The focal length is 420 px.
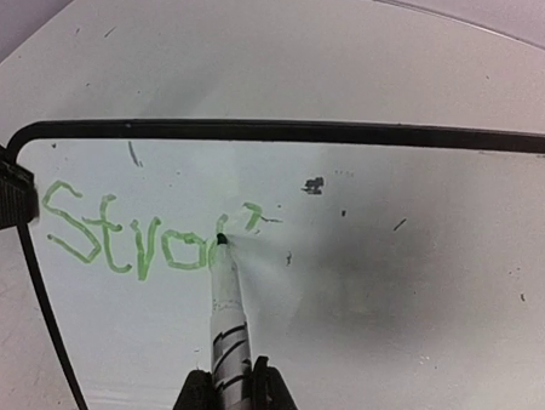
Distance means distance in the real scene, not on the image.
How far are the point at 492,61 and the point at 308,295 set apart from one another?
0.425m

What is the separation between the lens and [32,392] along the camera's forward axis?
0.867 feet

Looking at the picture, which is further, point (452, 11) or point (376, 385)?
point (452, 11)

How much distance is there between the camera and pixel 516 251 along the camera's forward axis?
0.135 metres

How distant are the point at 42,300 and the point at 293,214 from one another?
4.61 inches

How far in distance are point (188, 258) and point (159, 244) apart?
1.1cm

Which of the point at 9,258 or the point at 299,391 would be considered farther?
the point at 9,258

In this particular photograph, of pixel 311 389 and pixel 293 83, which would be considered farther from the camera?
pixel 293 83

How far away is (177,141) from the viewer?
0.126m

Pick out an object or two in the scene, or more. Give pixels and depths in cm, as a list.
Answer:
- board (422,297): 14.5 cm
- white marker (225,309): 10.7 cm

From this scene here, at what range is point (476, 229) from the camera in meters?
0.132

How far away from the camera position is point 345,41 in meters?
0.460

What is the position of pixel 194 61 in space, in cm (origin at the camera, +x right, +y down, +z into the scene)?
(-9.0, -16.7, 46.0)

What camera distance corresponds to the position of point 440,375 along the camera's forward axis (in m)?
0.163

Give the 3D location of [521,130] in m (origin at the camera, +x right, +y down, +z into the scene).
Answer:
(0.255, -0.071, 0.371)

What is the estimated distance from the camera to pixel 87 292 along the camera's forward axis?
0.512ft

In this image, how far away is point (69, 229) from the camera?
0.473ft

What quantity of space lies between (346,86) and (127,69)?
0.260 metres
